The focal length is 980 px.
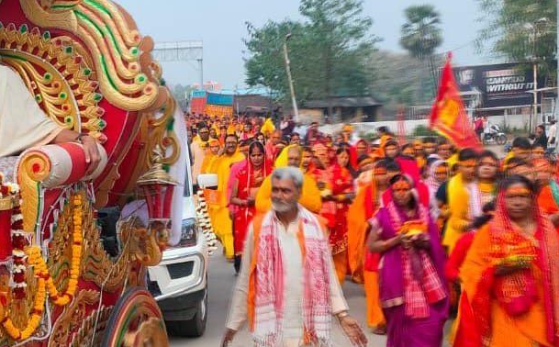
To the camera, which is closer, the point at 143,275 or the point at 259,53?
the point at 143,275

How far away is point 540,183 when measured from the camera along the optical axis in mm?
8642

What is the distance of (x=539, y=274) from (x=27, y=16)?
3290 mm

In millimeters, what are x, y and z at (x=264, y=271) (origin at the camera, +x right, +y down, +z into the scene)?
(-88, 592, 5955)

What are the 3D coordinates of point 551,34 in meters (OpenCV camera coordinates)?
(11.77, -6.04, 42.22)

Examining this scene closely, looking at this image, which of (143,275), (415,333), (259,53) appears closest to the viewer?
(143,275)

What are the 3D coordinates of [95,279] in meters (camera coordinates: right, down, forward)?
(-0.94, 0.55, 5.11)

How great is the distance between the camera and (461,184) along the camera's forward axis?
922 cm

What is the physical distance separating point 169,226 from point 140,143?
76 cm

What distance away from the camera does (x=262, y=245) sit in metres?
5.99

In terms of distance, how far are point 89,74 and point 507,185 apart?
102 inches

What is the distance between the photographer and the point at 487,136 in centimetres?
4170

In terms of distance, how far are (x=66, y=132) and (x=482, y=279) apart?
269cm

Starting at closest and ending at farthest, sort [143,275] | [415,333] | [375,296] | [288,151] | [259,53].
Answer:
1. [143,275]
2. [415,333]
3. [375,296]
4. [288,151]
5. [259,53]

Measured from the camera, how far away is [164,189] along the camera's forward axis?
5.89m

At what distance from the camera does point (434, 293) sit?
814cm

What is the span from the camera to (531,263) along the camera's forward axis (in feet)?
19.3

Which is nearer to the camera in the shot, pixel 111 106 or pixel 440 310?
pixel 111 106

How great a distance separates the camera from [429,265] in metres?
8.28

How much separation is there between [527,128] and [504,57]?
11.5ft

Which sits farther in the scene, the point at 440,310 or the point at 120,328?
the point at 440,310

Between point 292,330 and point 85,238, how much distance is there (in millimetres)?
1545

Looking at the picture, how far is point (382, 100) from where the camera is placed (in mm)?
62227
